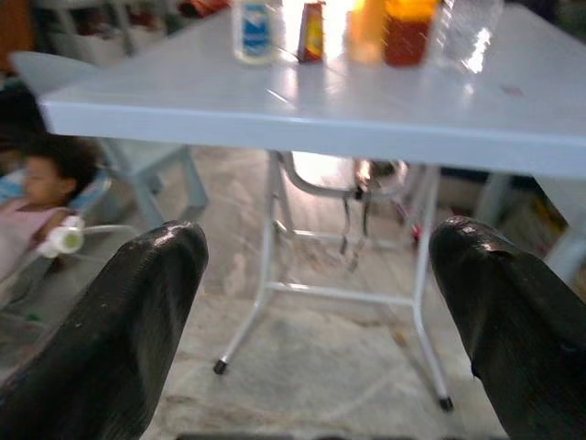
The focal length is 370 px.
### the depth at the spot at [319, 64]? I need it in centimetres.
54.0 cm.

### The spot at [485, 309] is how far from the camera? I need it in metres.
0.076 m.

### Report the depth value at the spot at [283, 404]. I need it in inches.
34.7 in.

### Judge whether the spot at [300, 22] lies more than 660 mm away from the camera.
No.

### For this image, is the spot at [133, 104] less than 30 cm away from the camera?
No.

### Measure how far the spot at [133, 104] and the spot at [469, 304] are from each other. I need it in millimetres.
438 mm.

